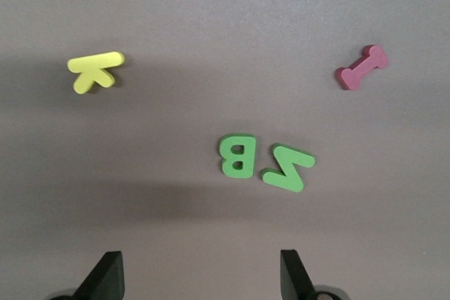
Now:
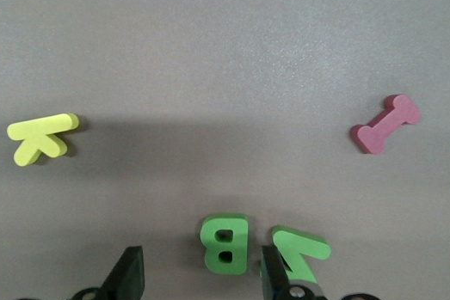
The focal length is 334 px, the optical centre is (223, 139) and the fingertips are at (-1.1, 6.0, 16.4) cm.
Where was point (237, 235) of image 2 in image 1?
[247, 149]
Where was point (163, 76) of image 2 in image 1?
[193, 23]
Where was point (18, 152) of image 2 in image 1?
[77, 82]
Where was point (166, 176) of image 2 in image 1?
[193, 104]
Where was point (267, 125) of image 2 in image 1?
[273, 65]
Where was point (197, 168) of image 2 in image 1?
[218, 97]
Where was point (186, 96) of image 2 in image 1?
[211, 40]
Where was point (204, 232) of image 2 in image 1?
[222, 147]
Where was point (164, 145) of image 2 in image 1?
[192, 79]
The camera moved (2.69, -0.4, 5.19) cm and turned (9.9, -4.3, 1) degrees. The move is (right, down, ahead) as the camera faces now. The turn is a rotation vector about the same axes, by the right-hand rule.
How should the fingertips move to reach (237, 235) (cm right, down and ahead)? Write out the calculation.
In image 1: (247, 149)
Lens distortion: small
With the camera's turn undone = (247, 149) rotated by (-9.9, 4.3, -1) degrees = (274, 207)
Parallax in x = 274 - 237 = 37 px
Pixels from centre = 274 - 223 = 51 px
Depth = (focal length · move right - pixels from centre · move ahead) / parallax = (334 · 2.69 - 51 · 5.19) / 37 = (898.46 - 264.69) / 37 = 633.77 / 37 = 17.1 cm
Right of the camera = (x - centre x) · depth / focal length = (237 - 223) · 17.1 / 334 = 0.7 cm
Down from the camera = (y - centre y) · depth / focal length = (235 - 139) · 17.1 / 334 = 4.9 cm
Offset = (right, down, depth) - fingertips = (0.7, 4.9, 17.1) - (-1.1, 6.0, 16.4) = (1.8, -1.1, 0.7) cm
If I closed now, would that point be between the fingertips? maybe
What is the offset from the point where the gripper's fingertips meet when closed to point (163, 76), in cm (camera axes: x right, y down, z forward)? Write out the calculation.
In image 1: (193, 23)
Lens distortion: small
With the camera's turn undone = (193, 23) rotated by (-9.9, 4.3, -1) degrees = (218, 85)
Parallax in x = 218 - 163 = 55 px
Pixels from centre = 218 - 223 = -5 px
Depth = (focal length · move right - pixels from centre · move ahead) / parallax = (334 · 2.69 - (-5) · 5.19) / 55 = (898.46 - (-25.95)) / 55 = 924.41 / 55 = 16.8 cm
Right of the camera = (x - centre x) · depth / focal length = (163 - 223) · 16.8 / 334 = -3.0 cm
Down from the camera = (y - centre y) · depth / focal length = (76 - 139) · 16.8 / 334 = -3.2 cm
Offset = (right, down, depth) - fingertips = (-3.0, -3.2, 16.8) - (-1.1, 6.0, 16.4) = (-1.9, -9.2, 0.4) cm
If I closed now, would that point be between the fingertips? no
